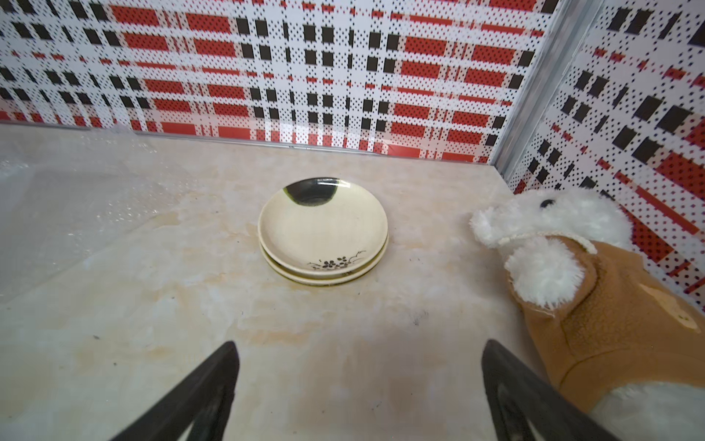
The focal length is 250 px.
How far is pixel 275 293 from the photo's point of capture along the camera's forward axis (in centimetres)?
25.8

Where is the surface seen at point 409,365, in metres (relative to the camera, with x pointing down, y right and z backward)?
(0.124, 0.050, -0.220)

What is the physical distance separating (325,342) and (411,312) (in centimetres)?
9.2

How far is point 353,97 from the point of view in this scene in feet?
1.554

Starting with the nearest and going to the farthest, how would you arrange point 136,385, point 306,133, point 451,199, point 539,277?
1. point 539,277
2. point 136,385
3. point 451,199
4. point 306,133

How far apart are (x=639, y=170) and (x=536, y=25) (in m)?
0.264

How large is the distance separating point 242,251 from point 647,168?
46.6 centimetres

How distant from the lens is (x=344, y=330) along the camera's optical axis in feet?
0.777

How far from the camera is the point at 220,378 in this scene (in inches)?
3.36

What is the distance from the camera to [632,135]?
0.288m

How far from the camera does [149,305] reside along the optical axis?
0.779 ft

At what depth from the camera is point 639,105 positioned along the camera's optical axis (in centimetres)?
28.4

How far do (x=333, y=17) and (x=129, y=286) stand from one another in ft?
1.446

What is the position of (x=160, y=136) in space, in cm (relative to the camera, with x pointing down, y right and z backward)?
(-15.6, -40.4, -51.1)

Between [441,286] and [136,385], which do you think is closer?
[136,385]

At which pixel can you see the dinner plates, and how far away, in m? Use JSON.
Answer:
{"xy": [324, 228], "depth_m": 0.320}

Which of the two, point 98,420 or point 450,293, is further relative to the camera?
point 450,293

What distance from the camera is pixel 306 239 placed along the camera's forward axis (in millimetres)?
305
